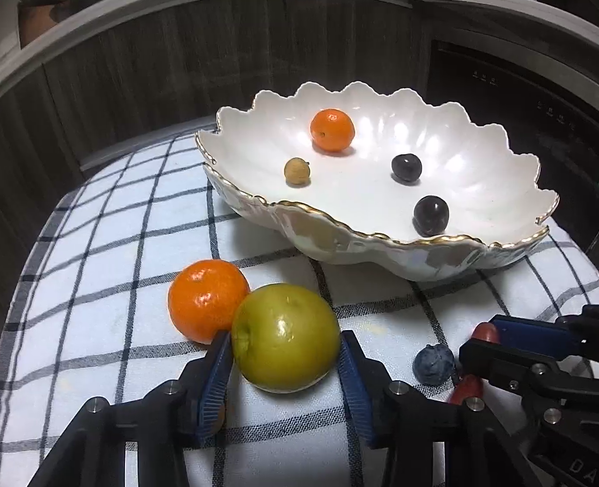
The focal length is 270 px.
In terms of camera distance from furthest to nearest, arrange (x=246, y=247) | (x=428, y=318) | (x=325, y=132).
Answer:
1. (x=325, y=132)
2. (x=246, y=247)
3. (x=428, y=318)

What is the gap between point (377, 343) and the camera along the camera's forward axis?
13.1 cm

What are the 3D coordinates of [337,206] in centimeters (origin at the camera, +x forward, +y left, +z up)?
(20.8, -3.0, 2.9)

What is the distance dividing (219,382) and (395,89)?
831 mm

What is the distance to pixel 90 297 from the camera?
150mm

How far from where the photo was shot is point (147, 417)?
0.054 metres

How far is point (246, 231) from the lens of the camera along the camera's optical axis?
19.6cm

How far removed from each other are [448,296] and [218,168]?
0.168 metres

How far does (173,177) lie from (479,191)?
312 millimetres

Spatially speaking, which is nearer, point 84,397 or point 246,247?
point 84,397

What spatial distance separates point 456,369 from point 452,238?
79mm

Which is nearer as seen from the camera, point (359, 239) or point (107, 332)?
point (359, 239)

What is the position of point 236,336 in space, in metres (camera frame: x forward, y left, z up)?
(0.102, 0.025, -0.038)

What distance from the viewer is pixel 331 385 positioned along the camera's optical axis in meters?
0.115

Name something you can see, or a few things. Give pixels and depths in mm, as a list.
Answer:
- green apple (285,337): 93 mm
- cloth (112,243): 190 mm
- mandarin (206,306): 116 mm

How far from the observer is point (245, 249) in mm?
183

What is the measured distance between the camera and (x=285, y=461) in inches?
3.47

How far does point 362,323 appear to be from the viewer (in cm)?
14.1
